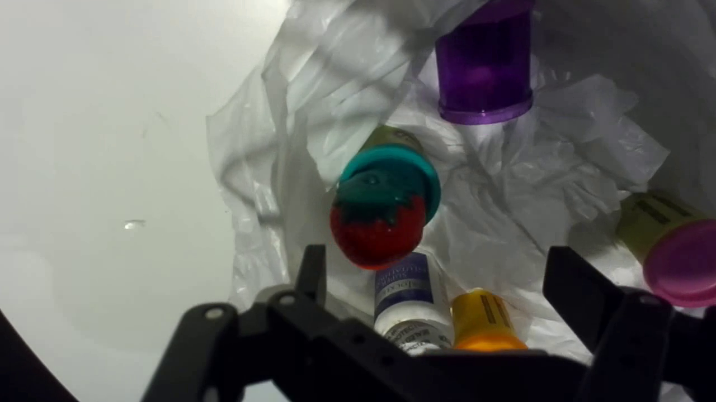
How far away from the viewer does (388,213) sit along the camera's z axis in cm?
16.7

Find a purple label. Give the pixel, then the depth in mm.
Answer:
[408, 291], 237 mm

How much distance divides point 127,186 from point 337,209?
0.577 feet

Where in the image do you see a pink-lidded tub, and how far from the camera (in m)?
[682, 262], 0.210 m

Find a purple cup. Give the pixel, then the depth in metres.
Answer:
[484,72], 0.187 metres

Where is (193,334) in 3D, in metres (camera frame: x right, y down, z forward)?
(-0.040, 0.031, 0.098)

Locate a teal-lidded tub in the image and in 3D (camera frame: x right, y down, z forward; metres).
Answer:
[430,179], at (0.033, -0.011, 0.195)

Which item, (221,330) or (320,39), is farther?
(320,39)

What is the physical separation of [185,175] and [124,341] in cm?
17.9

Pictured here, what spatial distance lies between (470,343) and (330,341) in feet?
0.60

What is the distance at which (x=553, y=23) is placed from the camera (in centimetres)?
19.9

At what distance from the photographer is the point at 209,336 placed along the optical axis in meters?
0.10

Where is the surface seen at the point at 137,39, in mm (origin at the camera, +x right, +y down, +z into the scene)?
(-125, -92, 231)

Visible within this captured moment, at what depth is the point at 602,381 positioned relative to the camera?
7.7 cm

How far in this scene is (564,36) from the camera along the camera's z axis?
20.3 cm

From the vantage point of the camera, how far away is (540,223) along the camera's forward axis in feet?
0.84

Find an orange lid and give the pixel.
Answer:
(484, 316)

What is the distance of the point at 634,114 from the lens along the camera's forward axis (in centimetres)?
21.5

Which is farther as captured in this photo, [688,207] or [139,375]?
[139,375]

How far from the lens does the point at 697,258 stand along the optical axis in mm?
209

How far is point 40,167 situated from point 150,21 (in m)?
0.13

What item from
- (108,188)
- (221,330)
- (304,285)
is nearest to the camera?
(221,330)
